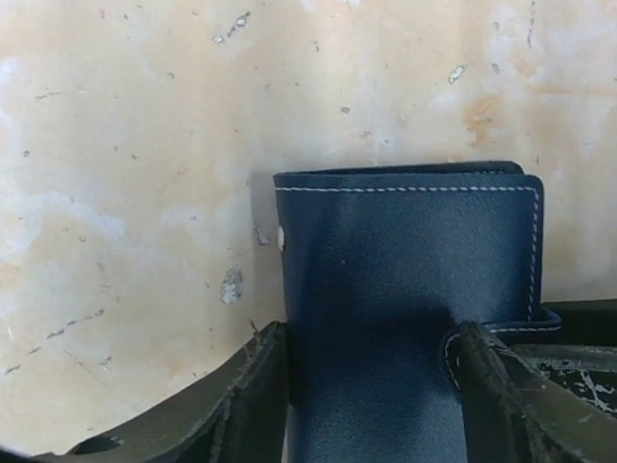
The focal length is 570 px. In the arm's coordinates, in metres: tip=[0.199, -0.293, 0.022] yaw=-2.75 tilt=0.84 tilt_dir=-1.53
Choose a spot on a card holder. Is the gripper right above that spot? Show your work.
Card holder: pixel (413, 246)
Spot straight below the gripper: (373, 336)
Offset right in the picture ≈ 0.009 m
Offset up in the picture ≈ 0.023 m
Picture right, in the arm's axes = (cos(yaw), sin(yaw)) = (cos(-2.75), sin(-2.75)) = (-0.924, -0.382)
Picture up, in the arm's axes = (-sin(yaw), cos(yaw)) = (0.382, -0.924)
Move = offset right × picture right + offset up × picture up = 0.009 × (-0.924, -0.382) + 0.023 × (0.382, -0.924) = (0.000, -0.025) m
Target = tip + move = (0.199, -0.293) + (0.000, -0.025) = (0.199, -0.318) m
Length of the move = √(0.000² + (-0.025)²) = 0.025 m
Lined up (within 0.02 m)? 0.025 ≥ 0.02, so no
